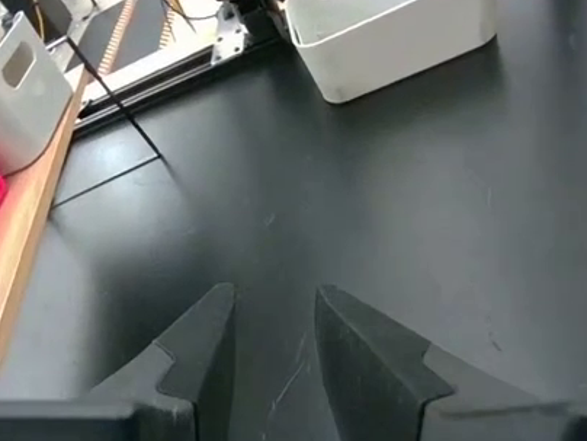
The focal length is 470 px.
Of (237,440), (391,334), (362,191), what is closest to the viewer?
(391,334)

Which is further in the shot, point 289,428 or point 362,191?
point 362,191

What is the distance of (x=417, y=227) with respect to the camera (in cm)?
37.7

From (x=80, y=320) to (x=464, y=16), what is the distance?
1.529ft

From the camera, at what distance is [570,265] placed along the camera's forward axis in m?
0.318

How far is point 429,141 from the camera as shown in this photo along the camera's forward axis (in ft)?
1.407

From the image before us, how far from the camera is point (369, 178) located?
0.428 m

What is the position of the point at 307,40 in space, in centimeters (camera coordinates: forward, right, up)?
(55.0, 1.4, 20.8)

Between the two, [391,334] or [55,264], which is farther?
[55,264]

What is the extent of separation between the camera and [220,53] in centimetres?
65.8

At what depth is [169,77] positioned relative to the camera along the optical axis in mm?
698

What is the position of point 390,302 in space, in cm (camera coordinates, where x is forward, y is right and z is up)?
(34.7, 6.8, -5.8)

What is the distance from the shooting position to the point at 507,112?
1.366ft

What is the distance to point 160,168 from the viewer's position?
0.567m

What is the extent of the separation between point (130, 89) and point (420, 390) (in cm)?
75.3

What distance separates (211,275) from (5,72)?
25.3 cm

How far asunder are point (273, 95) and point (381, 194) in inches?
8.91

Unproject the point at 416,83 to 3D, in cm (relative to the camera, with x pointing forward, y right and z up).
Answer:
(48.4, 11.9, 13.5)

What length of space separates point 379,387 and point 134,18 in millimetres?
3778

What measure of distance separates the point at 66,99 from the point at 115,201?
0.496 ft

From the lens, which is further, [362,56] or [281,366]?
[362,56]

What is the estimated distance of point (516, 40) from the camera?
18.46 inches

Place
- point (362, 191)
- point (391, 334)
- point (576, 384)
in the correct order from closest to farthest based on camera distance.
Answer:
1. point (391, 334)
2. point (576, 384)
3. point (362, 191)
